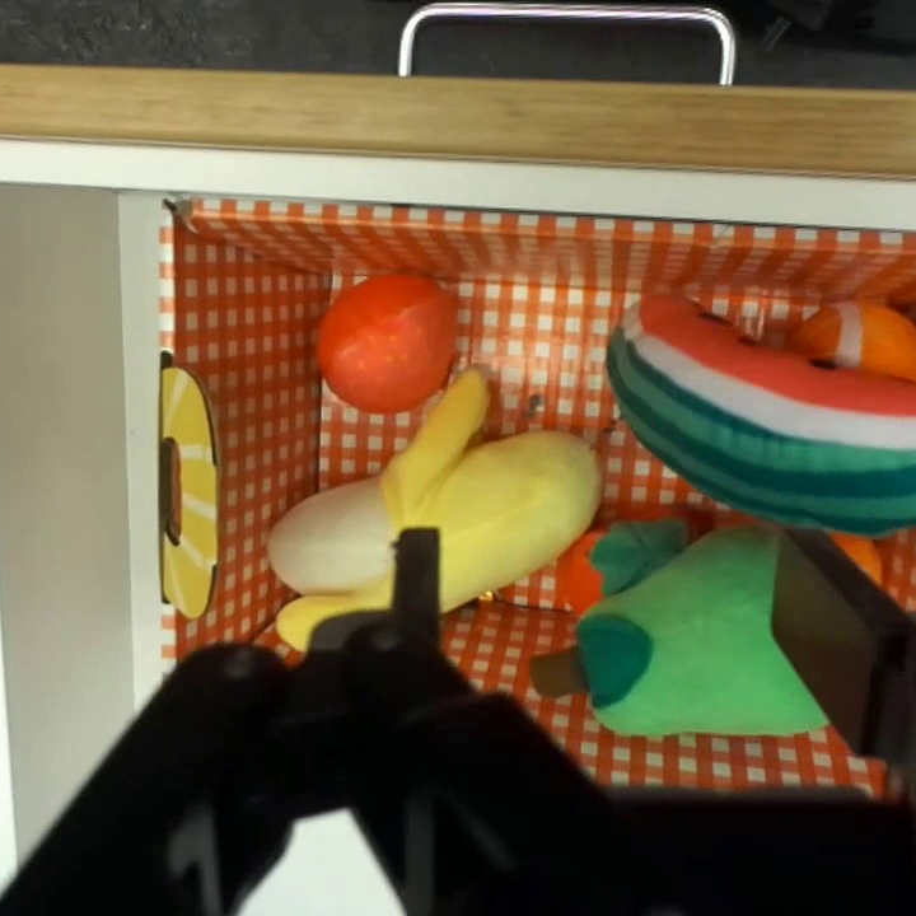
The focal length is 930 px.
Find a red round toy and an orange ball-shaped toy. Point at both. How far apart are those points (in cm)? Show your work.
Red round toy: at (384, 342), depth ≈ 32.7 cm
Orange ball-shaped toy: at (898, 342), depth ≈ 30.4 cm
Gap in the image plane ≈ 16.8 cm
Depth gap = 32.7 − 30.4 = 2.3 cm
Total distance = √(gap in the image plane² + depth gap²) = √(16.8² + 2.3²) = 17.0 cm
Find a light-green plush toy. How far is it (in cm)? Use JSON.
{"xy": [695, 649], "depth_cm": 27.7}
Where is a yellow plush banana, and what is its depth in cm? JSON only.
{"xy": [515, 508], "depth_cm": 33.2}
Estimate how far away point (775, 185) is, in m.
0.247
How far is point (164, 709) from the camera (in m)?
0.107
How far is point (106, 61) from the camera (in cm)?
112.0
